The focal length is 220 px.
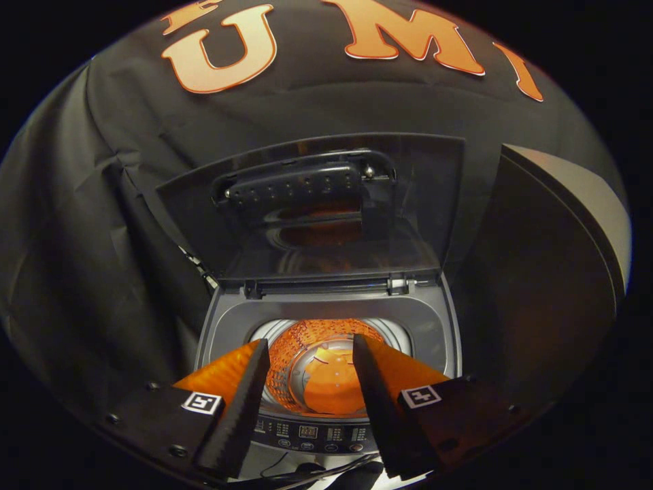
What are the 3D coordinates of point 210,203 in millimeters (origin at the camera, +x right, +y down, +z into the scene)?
(-129, -55, 223)

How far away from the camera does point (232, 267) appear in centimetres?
31.5

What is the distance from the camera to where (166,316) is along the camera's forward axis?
0.598m

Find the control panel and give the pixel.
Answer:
[308, 432]

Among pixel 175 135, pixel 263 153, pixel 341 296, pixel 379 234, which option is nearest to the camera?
pixel 263 153

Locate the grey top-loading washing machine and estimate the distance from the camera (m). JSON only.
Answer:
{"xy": [220, 327], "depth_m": 0.316}

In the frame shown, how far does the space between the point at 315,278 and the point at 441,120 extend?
49.3cm

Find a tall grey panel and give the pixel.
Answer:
(574, 203)

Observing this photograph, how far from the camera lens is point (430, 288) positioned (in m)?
0.289

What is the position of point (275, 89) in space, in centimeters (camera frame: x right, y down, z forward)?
(-10.2, -39.7, 36.6)

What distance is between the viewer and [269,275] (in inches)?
12.83

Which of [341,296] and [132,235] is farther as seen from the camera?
[132,235]

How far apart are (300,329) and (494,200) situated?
67.4cm

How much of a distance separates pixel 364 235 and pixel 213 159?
510mm

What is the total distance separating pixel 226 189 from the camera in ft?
0.683

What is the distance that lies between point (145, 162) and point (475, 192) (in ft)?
3.151

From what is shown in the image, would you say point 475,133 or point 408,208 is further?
point 475,133

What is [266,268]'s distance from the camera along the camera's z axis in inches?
12.29

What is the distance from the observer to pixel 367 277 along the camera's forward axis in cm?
30.8

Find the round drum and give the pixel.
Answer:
(303, 340)

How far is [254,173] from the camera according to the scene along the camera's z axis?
0.194 m
